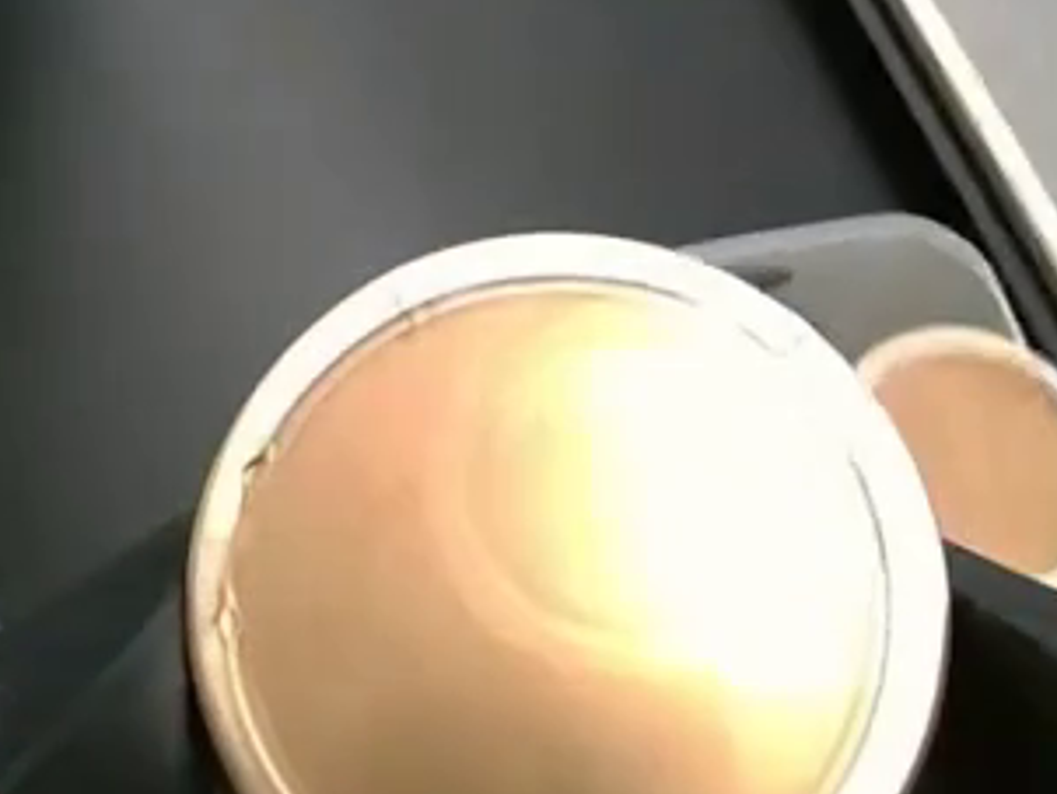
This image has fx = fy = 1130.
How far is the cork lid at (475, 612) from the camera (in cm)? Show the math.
True span: about 5.7 cm
Edge pixels: (194, 612), (943, 612)
Span in pixels = 943 - 194 = 749 px
Distance from the camera = focal length * true span / span in pixels = 1130 * 5.7 / 749 = 8.6 cm
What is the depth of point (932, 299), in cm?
28.8
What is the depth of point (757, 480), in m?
0.091
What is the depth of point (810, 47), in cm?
42.1
